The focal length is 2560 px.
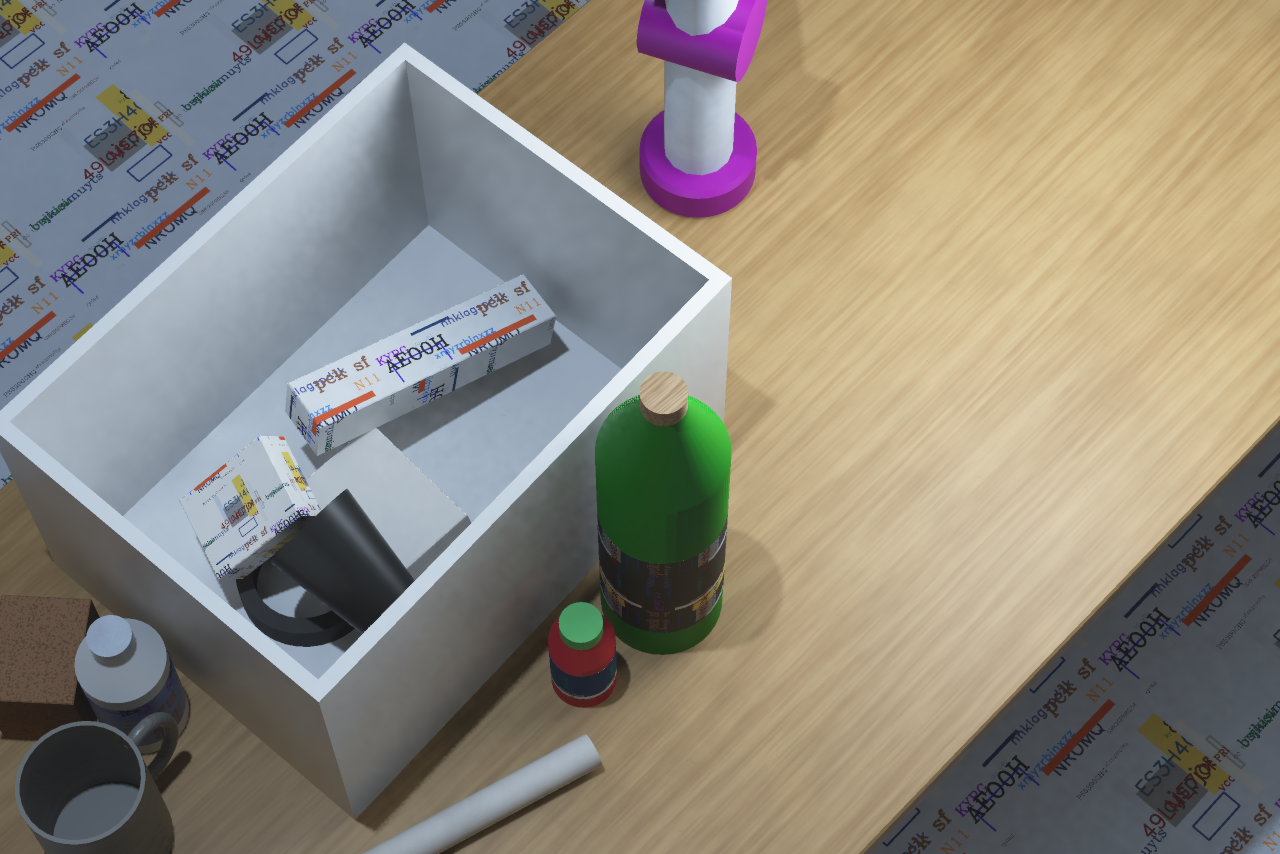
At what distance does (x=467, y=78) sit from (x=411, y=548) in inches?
53.31

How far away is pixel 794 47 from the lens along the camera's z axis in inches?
81.85

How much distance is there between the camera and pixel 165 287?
68.06 inches

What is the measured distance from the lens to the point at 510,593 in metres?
1.748

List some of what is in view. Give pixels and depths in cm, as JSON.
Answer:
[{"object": "bottle", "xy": [662, 516], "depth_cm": 163.1}, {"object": "box", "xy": [41, 664], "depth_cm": 175.1}]

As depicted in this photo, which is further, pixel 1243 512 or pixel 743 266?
pixel 1243 512

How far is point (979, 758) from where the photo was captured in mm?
2651

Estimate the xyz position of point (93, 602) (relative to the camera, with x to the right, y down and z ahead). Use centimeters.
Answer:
(-39.5, 12.7, 185.2)

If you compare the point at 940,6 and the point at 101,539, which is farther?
the point at 940,6

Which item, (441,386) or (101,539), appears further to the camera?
(441,386)

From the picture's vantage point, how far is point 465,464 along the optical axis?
1.900 m

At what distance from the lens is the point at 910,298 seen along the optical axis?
1.969 m

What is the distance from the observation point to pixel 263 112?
9.941 feet

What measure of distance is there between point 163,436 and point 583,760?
389mm

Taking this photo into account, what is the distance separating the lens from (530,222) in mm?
1858

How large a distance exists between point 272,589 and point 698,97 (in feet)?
1.561

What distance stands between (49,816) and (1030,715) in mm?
1227

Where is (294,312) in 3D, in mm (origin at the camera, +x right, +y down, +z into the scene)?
(-257, -85, 1904)
